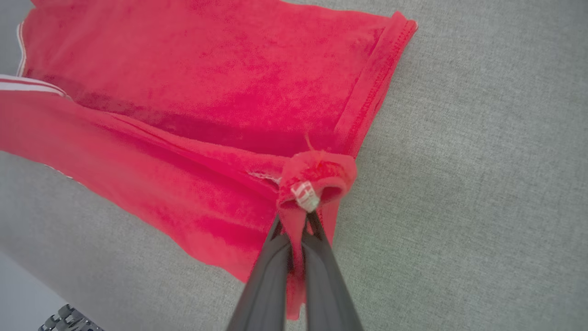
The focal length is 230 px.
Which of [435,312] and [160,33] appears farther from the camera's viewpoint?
[160,33]

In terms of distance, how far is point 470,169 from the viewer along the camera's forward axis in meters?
0.166

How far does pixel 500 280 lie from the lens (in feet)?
0.512

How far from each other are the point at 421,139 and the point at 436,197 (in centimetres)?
4.5

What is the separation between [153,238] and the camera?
7.74 inches

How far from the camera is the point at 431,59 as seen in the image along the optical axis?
0.180 meters

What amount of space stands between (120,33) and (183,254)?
22.7cm

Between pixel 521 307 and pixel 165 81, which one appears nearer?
pixel 521 307

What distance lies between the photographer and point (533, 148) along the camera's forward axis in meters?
0.162

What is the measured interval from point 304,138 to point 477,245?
149 mm

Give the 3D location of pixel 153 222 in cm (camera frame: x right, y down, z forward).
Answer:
(-11.5, 4.8, 18.6)

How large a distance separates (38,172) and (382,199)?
0.344 meters

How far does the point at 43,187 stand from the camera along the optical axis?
0.745ft

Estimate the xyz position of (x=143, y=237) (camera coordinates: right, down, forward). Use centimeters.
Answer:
(-13.3, 6.6, 19.9)

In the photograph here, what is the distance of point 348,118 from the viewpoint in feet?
0.544

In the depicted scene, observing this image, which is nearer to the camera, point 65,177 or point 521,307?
point 521,307

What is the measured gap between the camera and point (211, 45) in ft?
0.676

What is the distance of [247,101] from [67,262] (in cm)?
24.5

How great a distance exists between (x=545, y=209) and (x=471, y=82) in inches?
4.28

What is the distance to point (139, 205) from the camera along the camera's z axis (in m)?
0.186

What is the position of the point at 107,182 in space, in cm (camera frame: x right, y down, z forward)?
(-15.9, 1.6, 19.2)
